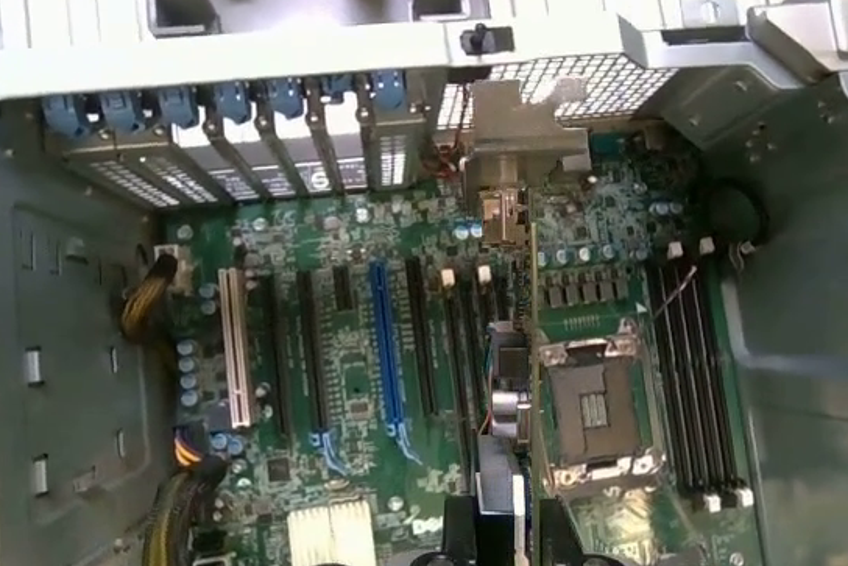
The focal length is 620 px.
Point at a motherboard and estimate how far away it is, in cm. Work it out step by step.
Location: (334, 320)
Endpoints: (177, 428), (728, 350)
Size in the image = sqrt((728 - 177)^2 + (428 - 350)^2) = 556 px
Actual size ≈ 31.7 cm
Depth = focal length * actual size / size in the image = 620 * 31.7 / 556 = 35.3 cm
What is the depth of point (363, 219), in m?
0.359
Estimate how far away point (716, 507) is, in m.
0.344
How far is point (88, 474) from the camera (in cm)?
24.6
